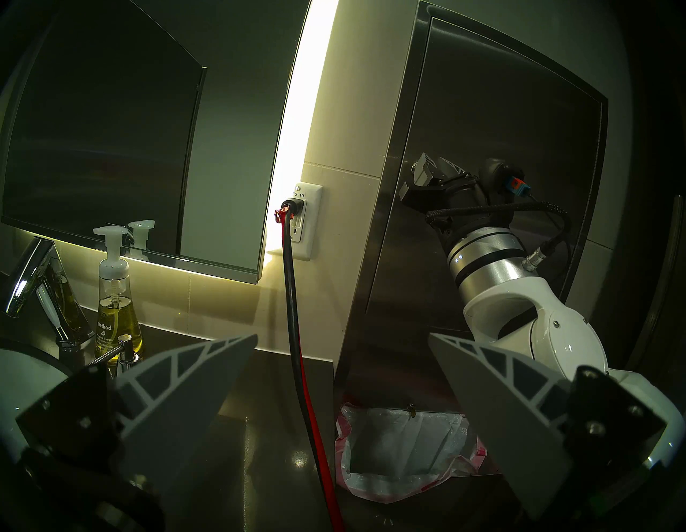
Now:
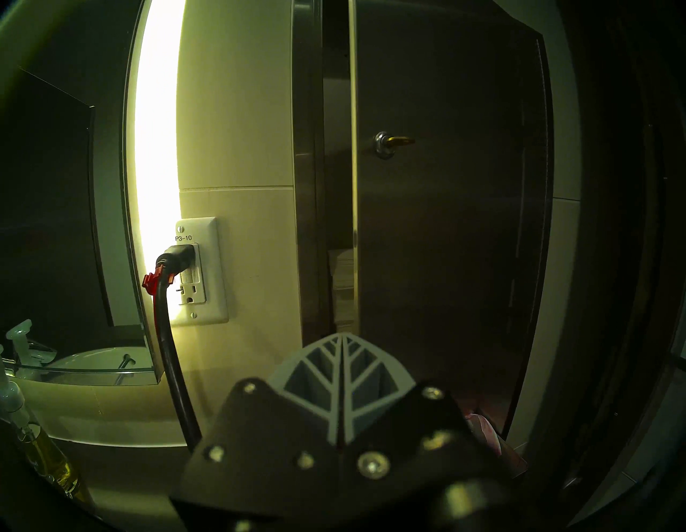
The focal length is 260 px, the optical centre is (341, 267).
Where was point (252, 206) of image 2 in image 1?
[349, 185]
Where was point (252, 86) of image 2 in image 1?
[370, 102]
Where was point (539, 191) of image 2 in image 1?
[575, 230]
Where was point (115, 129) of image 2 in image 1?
[278, 110]
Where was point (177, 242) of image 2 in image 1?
[294, 196]
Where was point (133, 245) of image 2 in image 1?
[271, 189]
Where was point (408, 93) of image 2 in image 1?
[480, 129]
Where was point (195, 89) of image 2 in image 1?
[330, 94]
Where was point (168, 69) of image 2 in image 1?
[314, 74]
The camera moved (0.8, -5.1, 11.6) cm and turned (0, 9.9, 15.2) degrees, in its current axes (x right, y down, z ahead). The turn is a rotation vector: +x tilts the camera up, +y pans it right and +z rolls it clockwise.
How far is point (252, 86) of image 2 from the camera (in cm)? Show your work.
Same point in image 1: (370, 102)
Lens distortion: too large to triangulate
Depth ≈ 25.5 cm
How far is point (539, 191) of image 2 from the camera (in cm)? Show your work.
Same point in image 1: (575, 230)
Lens distortion: too large to triangulate
Depth ≈ 38.9 cm
